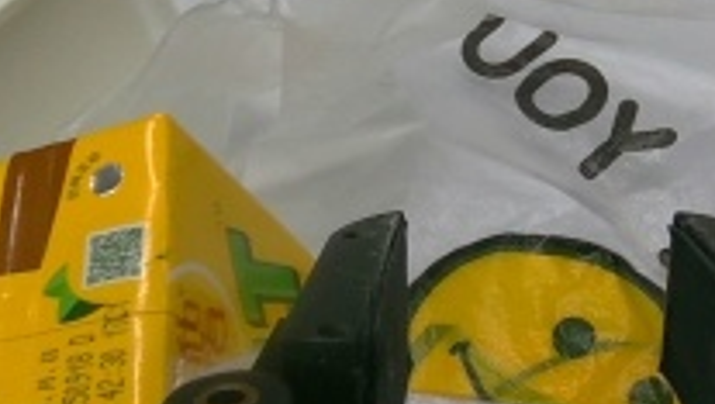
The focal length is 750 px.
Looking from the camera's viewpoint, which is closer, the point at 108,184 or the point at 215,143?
the point at 108,184

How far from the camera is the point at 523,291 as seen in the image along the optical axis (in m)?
0.21

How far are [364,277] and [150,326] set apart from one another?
43 millimetres

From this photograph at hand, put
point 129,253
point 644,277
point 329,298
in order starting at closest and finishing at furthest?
point 329,298 → point 129,253 → point 644,277

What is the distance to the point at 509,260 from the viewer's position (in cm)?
21.6

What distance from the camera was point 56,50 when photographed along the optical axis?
22.5 cm

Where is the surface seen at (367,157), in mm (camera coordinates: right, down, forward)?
(4, -14, 242)

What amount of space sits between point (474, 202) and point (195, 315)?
0.12 metres

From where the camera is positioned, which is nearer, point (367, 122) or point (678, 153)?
point (678, 153)

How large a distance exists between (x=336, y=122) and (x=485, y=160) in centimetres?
5.0

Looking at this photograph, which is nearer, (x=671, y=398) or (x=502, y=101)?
(x=671, y=398)

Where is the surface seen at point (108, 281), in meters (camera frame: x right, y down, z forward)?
(-0.037, 0.012, 0.122)

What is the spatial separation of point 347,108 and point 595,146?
0.08 m

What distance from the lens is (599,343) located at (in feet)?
0.64

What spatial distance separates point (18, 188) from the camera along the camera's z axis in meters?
0.14

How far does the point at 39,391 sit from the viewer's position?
0.12 meters

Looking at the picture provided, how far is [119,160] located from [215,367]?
1.48 inches

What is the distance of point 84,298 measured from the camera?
0.12 m

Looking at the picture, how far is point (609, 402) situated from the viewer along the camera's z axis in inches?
7.41

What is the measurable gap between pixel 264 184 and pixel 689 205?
129 millimetres

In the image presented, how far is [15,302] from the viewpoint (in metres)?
0.13

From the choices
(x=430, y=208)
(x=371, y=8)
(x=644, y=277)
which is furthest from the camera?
(x=430, y=208)

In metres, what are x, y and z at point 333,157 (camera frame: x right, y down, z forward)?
(-0.007, -0.014, 0.244)
